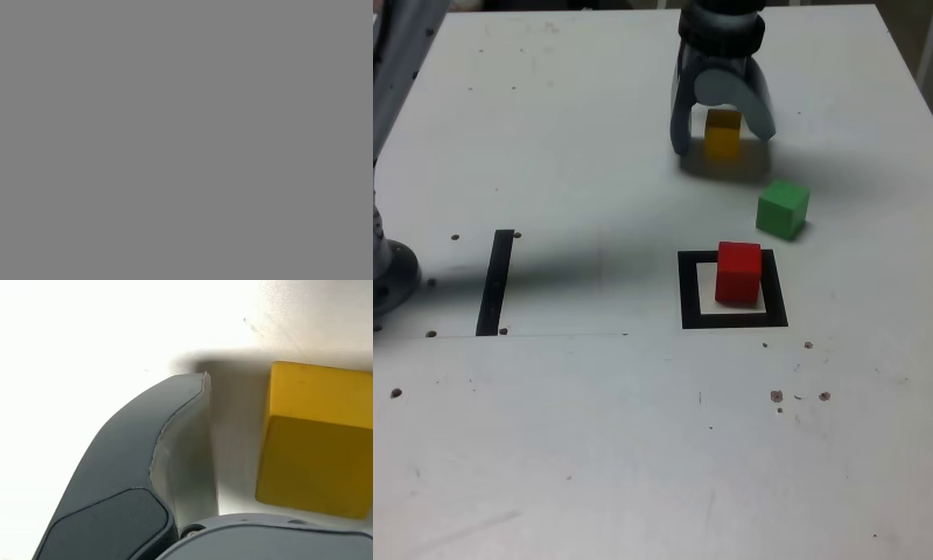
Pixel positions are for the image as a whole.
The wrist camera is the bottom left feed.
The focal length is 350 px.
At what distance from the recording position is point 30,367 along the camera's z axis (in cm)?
16.9

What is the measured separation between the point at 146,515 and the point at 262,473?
6.1cm

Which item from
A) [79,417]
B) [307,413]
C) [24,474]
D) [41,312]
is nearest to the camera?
[307,413]

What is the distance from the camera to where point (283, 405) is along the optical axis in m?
0.11

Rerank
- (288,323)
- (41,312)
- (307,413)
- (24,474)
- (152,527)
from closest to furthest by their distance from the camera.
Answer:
(152,527) → (307,413) → (288,323) → (41,312) → (24,474)

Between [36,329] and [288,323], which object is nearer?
[288,323]

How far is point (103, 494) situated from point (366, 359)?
0.356 ft

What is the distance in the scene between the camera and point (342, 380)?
0.12 metres

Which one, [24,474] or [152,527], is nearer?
[152,527]

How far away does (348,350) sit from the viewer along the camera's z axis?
0.13 metres

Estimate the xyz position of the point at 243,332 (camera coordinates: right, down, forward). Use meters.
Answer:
(0.023, -0.034, 0.135)

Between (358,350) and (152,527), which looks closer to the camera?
(152,527)

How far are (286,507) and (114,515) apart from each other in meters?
0.08

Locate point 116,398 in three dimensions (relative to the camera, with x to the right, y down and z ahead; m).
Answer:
(-0.033, -0.011, 0.168)

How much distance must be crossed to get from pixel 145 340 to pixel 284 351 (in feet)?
0.19

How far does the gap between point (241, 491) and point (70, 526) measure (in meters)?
0.12

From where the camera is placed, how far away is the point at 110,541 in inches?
2.63

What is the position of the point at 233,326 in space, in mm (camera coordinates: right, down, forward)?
(18, -36, 134)

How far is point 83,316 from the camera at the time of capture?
14.7 centimetres

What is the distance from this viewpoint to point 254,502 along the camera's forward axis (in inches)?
7.32

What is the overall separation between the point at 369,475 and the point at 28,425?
0.17 m

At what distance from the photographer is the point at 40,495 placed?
0.23 meters

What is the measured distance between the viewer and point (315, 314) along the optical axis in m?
0.12
